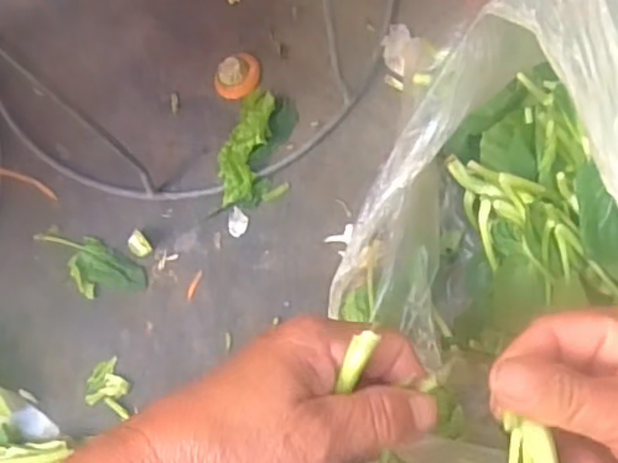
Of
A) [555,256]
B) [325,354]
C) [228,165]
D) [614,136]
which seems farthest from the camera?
[228,165]

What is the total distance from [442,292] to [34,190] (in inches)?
12.91

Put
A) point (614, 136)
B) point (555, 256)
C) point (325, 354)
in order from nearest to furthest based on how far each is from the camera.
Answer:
point (614, 136) → point (325, 354) → point (555, 256)

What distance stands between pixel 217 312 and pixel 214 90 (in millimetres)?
174

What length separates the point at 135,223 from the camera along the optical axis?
0.541m

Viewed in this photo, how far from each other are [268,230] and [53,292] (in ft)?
0.579

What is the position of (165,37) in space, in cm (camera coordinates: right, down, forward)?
(-11.6, -15.6, 56.3)

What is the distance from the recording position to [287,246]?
53.2 centimetres

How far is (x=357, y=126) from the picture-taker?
54.0 centimetres

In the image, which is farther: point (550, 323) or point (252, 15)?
point (252, 15)

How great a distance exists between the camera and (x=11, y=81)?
0.556m

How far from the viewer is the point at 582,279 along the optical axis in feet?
1.494

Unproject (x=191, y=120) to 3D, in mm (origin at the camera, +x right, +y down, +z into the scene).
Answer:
(-93, -87, 551)

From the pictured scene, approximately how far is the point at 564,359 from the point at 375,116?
0.298m

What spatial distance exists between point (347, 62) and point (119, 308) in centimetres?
25.9

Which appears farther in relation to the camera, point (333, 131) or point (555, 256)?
point (333, 131)

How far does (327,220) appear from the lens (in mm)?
534

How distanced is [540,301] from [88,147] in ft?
1.166

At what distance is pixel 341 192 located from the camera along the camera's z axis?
21.08 inches

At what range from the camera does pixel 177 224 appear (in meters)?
0.540

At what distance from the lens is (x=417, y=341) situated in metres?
0.473

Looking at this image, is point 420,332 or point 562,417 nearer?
point 562,417

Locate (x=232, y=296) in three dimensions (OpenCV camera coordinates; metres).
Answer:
(-0.058, 0.049, 0.533)
